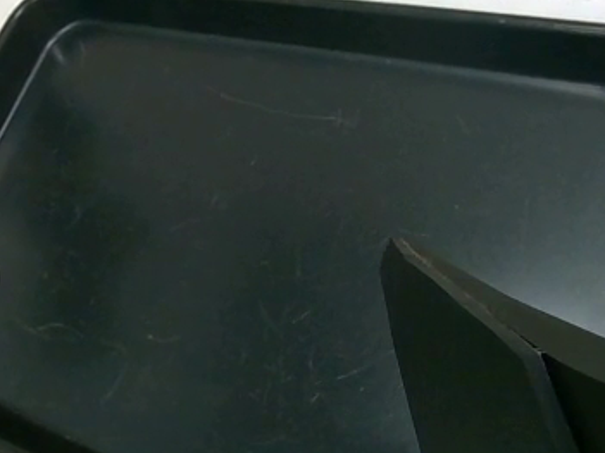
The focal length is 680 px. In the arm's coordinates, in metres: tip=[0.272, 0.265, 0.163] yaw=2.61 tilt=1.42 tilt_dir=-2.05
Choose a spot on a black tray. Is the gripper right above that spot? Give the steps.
Black tray: at (185, 169)
Going straight down, the gripper lands at: (320, 397)
Offset right in the picture ≈ -0.055 m
Offset up in the picture ≈ 0.113 m
Picture right, in the arm's axes = (cos(yaw), sin(yaw)) = (cos(2.61), sin(2.61)) = (-0.862, 0.507)
Picture up, in the arm's axes = (-sin(yaw), cos(yaw)) = (-0.507, -0.862)
Move = offset right · picture right + offset up · picture up = -0.055 · (-0.862, 0.507) + 0.113 · (-0.507, -0.862) = (-0.010, -0.125) m
New position = tip + move = (0.272, 0.265) + (-0.010, -0.125) = (0.262, 0.140) m
Distance to move = √((-0.010)² + (-0.125)²) = 0.125 m
Lined up (within 0.02 m)? 0.125 ≥ 0.02, so no
